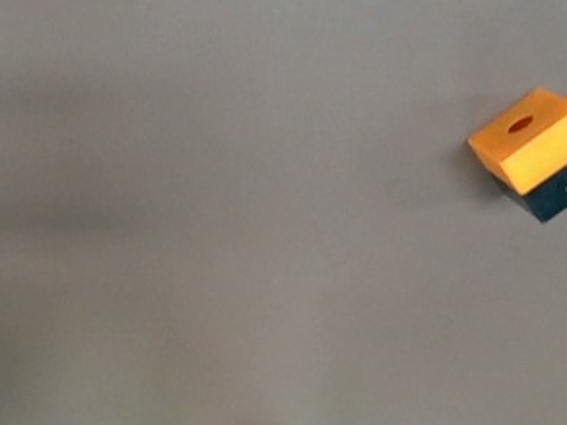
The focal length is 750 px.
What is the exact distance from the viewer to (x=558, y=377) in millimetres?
751

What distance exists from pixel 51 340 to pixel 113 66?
0.26 meters

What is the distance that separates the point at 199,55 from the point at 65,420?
37.1 cm

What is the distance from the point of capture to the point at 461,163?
666mm

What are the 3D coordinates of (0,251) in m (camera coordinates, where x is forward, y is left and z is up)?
(0.640, 0.250, -0.034)

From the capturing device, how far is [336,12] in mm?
609

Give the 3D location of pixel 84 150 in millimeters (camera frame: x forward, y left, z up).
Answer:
(620, 168, 52)

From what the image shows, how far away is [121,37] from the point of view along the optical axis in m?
0.59

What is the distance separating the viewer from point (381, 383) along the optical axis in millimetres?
731

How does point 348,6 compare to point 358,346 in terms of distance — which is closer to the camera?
point 348,6

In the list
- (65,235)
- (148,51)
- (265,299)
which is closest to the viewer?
(148,51)

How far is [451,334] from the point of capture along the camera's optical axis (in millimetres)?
722

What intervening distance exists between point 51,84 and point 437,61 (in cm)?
31.7

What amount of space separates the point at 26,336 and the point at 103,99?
23.5 centimetres

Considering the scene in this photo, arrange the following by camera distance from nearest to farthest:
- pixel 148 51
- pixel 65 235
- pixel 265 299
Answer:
1. pixel 148 51
2. pixel 65 235
3. pixel 265 299

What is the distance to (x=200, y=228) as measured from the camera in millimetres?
656

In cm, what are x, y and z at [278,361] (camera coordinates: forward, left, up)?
(71.1, 0.6, -14.0)

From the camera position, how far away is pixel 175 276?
669mm

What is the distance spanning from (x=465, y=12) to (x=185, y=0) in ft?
0.74

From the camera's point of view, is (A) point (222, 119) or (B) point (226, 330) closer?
(A) point (222, 119)

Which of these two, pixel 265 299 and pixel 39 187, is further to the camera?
pixel 265 299

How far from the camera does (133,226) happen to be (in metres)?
0.65
